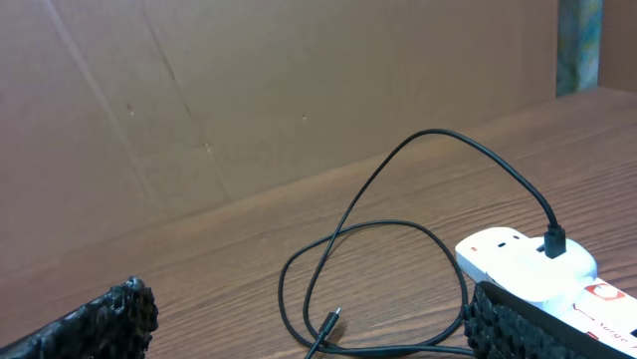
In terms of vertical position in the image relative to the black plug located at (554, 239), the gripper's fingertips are further down.
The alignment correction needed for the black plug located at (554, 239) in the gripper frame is 0.174 meters right and 0.066 meters down.
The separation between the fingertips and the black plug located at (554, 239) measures 0.223 meters.
